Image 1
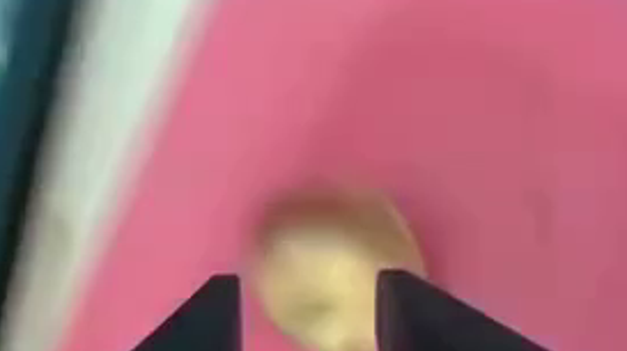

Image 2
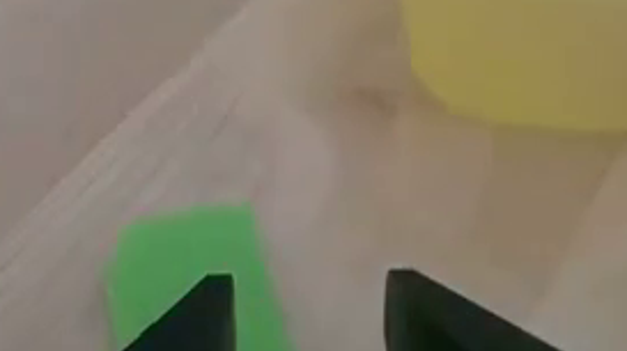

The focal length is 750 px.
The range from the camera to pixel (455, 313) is 0.092 meters.
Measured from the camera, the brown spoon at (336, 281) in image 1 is 0.201 meters away.
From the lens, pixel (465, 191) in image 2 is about 0.168 meters away.
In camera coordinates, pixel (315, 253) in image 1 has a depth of 0.203 meters.
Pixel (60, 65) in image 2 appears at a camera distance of 0.167 meters.
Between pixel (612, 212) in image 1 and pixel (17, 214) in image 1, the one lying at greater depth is pixel (17, 214) in image 1.
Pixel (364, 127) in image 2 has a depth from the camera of 0.172 meters.
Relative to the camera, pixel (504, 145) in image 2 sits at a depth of 0.177 meters.
